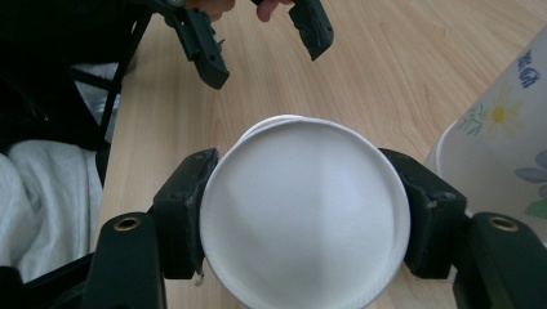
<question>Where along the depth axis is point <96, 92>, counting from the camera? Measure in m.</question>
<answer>Approx. 1.251 m</answer>
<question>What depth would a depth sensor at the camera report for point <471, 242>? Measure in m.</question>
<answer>Approx. 0.062 m</answer>
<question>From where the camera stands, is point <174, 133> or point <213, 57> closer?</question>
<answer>Point <213, 57></answer>
